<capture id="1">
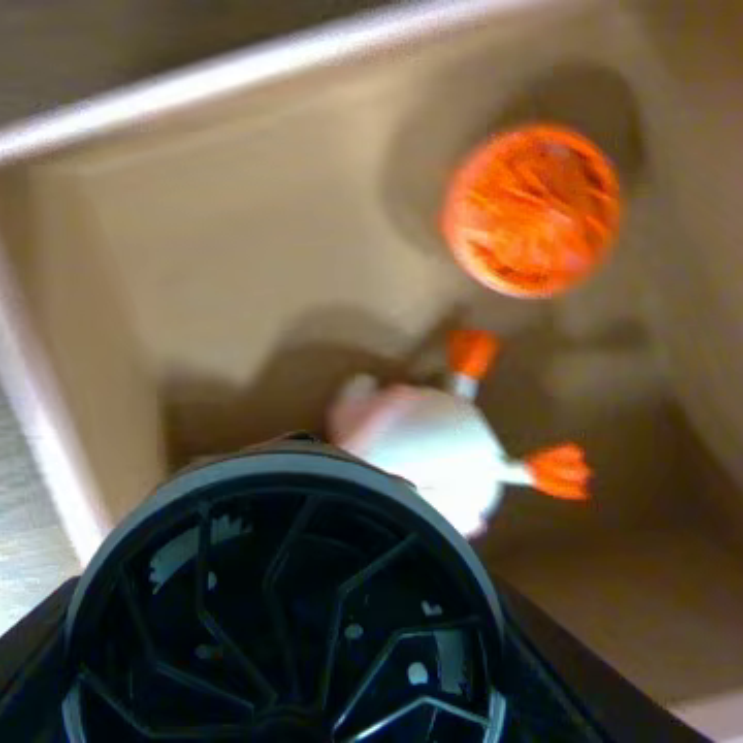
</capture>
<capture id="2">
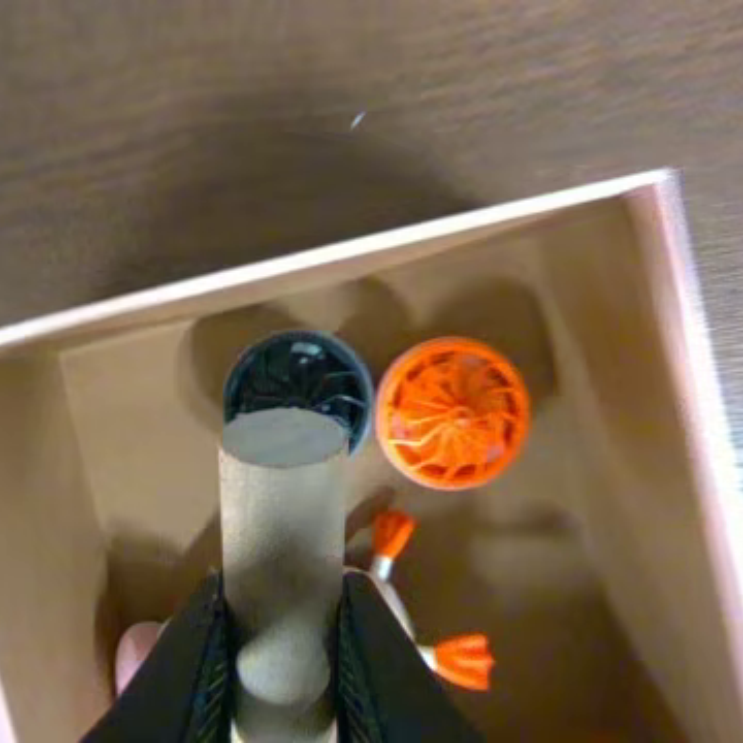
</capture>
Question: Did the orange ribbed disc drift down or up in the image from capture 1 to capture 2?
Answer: down

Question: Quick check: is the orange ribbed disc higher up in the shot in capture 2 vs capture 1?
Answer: no

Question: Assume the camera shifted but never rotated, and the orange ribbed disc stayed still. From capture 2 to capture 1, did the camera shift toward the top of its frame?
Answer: no

